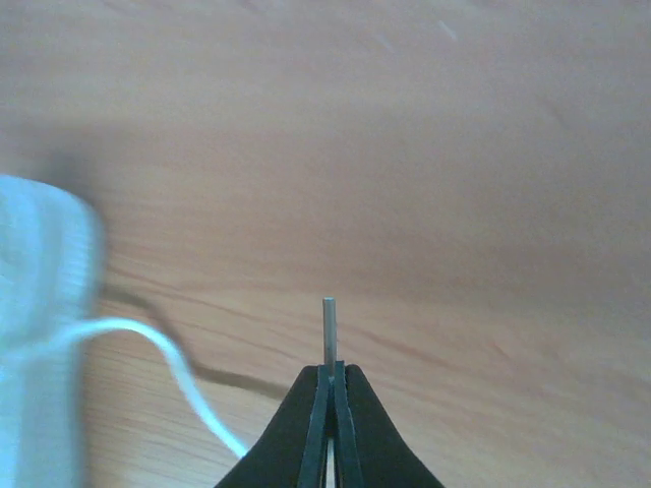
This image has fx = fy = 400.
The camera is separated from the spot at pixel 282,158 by 0.227 m.
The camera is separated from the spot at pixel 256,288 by 0.213 m.
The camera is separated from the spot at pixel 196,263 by 0.222 m.
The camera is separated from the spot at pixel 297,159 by 0.226 m.
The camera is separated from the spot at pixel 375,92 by 0.226 m.
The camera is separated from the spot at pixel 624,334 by 0.178 m.
